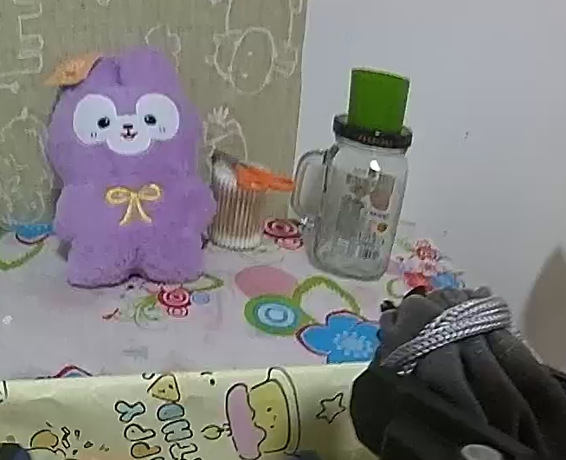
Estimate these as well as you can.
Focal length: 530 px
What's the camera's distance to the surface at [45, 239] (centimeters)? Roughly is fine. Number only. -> 49
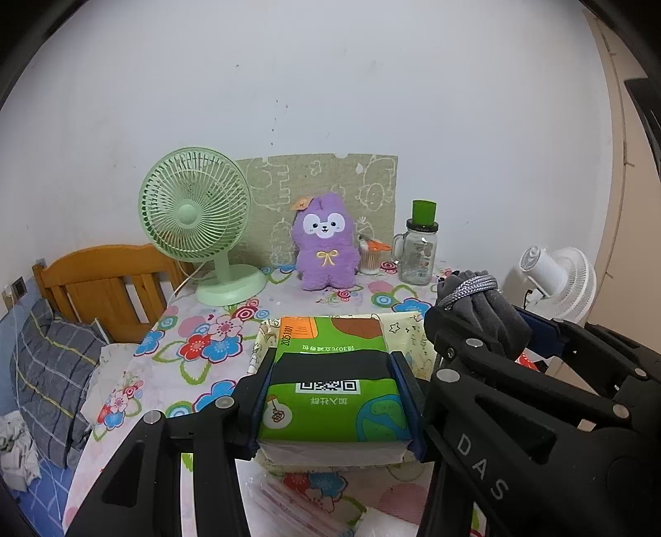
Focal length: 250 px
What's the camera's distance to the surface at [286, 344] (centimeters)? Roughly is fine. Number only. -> 11
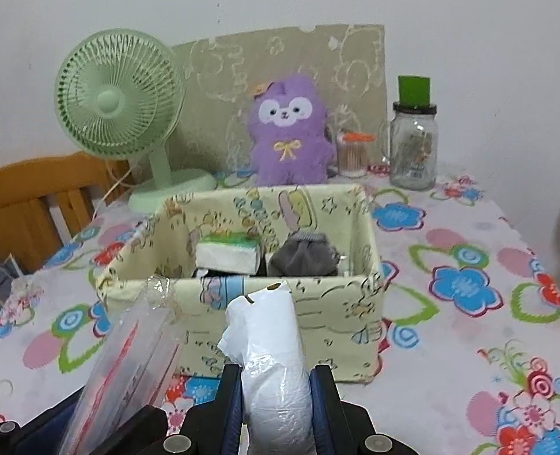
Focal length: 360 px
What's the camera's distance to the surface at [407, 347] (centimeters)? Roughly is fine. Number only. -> 26
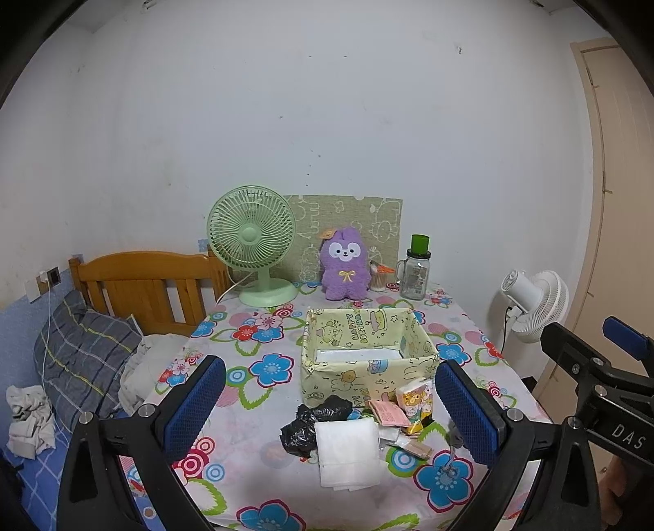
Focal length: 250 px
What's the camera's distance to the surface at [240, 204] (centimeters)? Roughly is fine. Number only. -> 52
